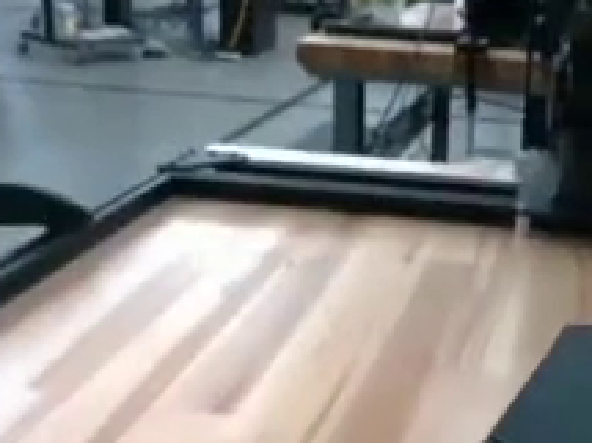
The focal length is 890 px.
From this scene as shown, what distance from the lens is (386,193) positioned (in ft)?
2.572

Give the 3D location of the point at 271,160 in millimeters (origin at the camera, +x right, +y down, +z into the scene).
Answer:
(-18, -57, 873)

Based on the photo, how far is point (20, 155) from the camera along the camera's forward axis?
13.196ft

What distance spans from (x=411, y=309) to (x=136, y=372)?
6.86 inches

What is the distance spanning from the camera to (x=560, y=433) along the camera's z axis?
0.239ft

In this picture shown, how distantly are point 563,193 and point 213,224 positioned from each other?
287mm

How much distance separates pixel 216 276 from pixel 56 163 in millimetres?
3346

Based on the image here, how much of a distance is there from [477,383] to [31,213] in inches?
14.07

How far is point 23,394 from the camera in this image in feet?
1.677

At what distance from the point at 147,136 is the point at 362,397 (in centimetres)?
383.6

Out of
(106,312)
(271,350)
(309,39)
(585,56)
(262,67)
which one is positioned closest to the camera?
(271,350)

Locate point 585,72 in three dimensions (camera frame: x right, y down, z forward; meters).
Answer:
(0.224, -0.118, 0.671)

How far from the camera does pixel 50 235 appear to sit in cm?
69.5

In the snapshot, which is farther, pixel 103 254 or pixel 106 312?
pixel 103 254

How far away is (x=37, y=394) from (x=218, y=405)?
94 mm

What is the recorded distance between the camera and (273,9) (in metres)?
5.518

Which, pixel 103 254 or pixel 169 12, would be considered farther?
pixel 169 12

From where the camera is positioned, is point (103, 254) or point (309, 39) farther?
point (309, 39)

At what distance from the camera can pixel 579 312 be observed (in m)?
0.575

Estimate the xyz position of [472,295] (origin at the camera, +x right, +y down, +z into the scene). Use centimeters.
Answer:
(12.1, 5.1, 60.8)

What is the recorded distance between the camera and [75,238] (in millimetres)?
698

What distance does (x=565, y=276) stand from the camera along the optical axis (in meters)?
0.633

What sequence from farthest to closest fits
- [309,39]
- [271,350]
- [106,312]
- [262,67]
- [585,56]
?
1. [262,67]
2. [309,39]
3. [585,56]
4. [106,312]
5. [271,350]
